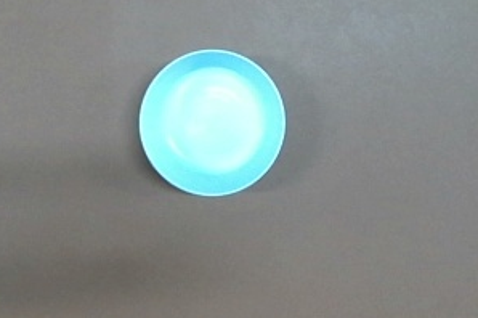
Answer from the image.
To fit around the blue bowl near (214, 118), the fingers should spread twelve centimetres.
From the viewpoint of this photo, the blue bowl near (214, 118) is fifty-five centimetres away.
